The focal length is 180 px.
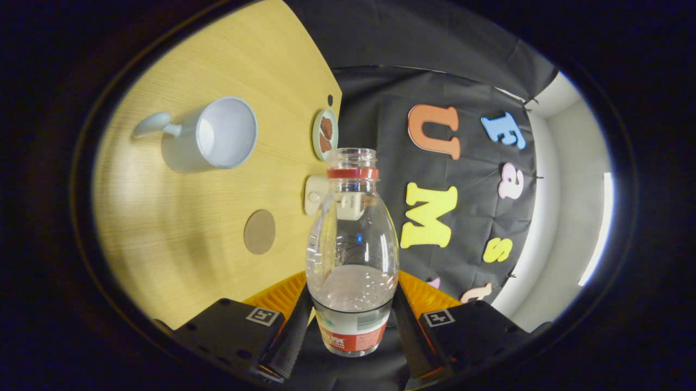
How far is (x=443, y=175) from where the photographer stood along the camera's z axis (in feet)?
2.596

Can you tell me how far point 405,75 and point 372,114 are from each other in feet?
1.208

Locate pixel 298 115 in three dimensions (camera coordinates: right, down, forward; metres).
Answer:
(-0.147, -0.266, 0.410)

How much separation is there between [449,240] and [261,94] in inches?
40.27

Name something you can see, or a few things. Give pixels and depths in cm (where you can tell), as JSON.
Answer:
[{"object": "small plate", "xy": [325, 134], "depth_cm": 57.6}, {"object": "wooden table", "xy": [179, 233]}, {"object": "bottle", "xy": [352, 255], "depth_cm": 9.5}, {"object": "cup", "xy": [217, 133]}, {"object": "coaster", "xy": [259, 232], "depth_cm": 33.0}]

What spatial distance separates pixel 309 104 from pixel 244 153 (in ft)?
1.258

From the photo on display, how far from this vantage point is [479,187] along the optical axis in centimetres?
79.6

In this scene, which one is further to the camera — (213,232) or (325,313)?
(213,232)

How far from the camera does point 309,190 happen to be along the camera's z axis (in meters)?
0.485

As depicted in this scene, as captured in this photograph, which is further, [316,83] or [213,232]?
[316,83]

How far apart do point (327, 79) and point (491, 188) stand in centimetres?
103.6

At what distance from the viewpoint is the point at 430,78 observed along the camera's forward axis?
0.682 m

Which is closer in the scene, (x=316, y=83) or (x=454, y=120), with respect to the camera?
(x=316, y=83)

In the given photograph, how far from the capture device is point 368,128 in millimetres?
766

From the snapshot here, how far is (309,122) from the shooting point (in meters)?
0.478

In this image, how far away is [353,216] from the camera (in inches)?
3.84

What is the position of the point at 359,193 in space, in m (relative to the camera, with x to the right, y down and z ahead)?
(0.003, -0.006, 0.099)

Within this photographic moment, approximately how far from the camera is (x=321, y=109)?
53.7 cm
